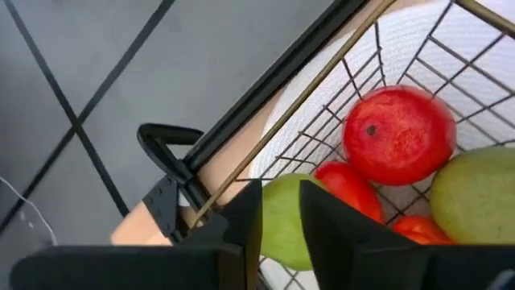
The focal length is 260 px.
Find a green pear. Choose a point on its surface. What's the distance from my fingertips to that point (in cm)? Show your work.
Where the fingertips would meet: at (283, 193), depth ≈ 11.0 cm
Green pear: at (283, 242), depth ≈ 17.1 cm
Ahead = object depth - fingertip depth = 17.1 - 11.0 = 6.1 cm
Right of the fingertips ≈ 0.6 cm
Down from the fingertips ≈ 4.4 cm
Total distance = sqrt(ahead^2 + right^2 + down^2) = sqrt(6.1^2 + 0.6^2 + 4.4^2) = 7.5 cm
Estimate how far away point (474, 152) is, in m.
0.17
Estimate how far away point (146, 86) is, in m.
1.47
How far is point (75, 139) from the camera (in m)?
1.70
